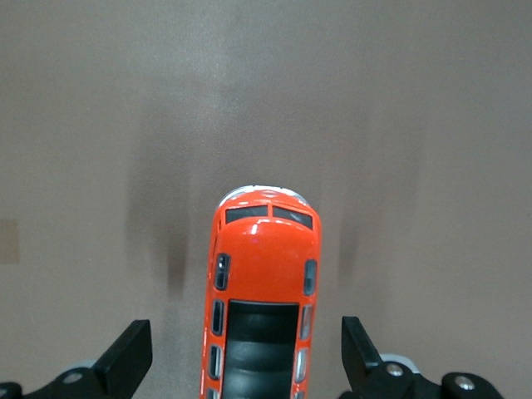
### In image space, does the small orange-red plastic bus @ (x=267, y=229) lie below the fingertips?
No.

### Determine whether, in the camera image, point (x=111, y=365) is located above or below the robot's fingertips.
Point (x=111, y=365) appears below the robot's fingertips in the camera image.

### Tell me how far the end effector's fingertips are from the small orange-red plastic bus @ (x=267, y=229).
Around 0.070 m, I'd say.

